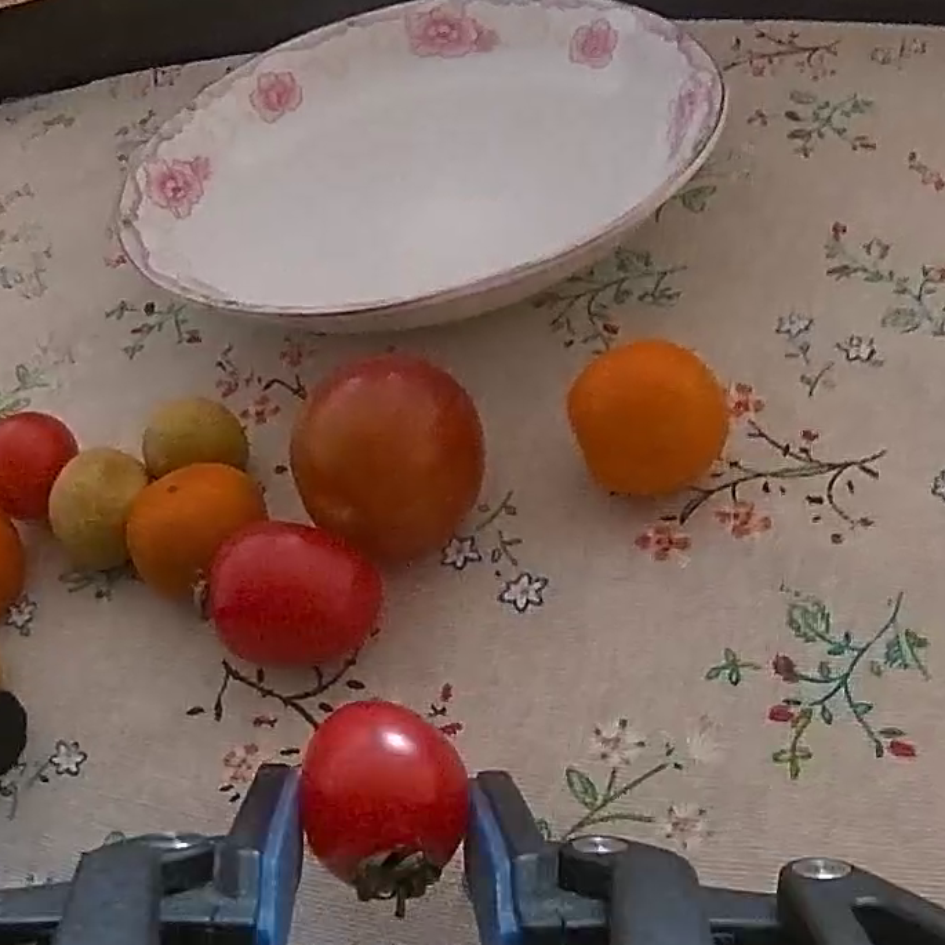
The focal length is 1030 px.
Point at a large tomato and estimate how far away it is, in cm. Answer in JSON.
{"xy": [386, 440], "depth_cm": 20.4}
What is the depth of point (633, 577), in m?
0.21
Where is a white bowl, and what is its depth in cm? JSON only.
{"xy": [433, 160], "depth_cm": 31.3}
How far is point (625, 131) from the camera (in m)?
0.29
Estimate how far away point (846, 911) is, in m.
0.08
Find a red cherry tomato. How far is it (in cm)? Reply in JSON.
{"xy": [295, 596], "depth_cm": 19.8}
